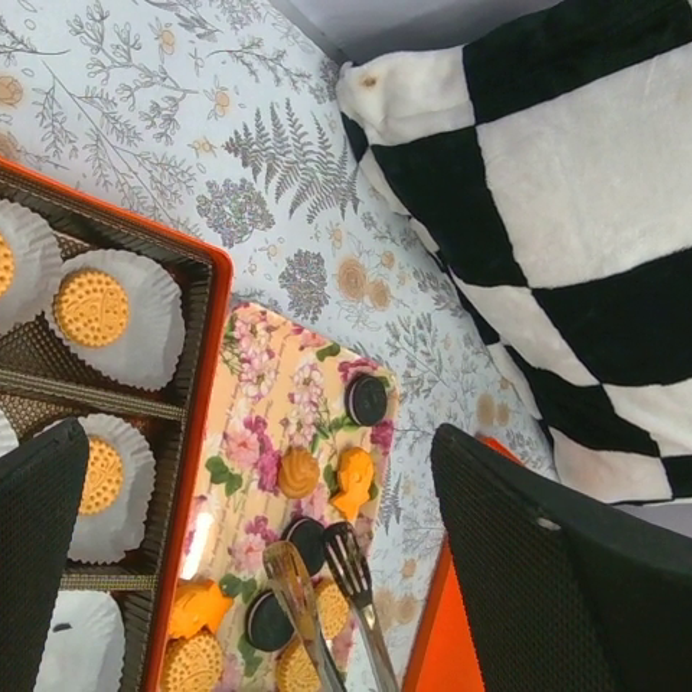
Question: Which horizontal side of the robot's hand does the patterned cloth at (153,100) occupy in the photo?
Answer: left

Question: To head to the patterned cloth at (153,100), should the black cookie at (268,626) move down or up in the image?
Answer: up

Question: If the floral tray at (286,371) were slid to the black cookie, which way would it move in the image, down or up?
Answer: down

Question: If the patterned cloth at (153,100) stays put, which way does the black cookie go to reach it, right or left?
Answer: left

Question: When the floral tray at (286,371) is moved to the patterned cloth at (153,100), does it go right or left in the photo?
Answer: left

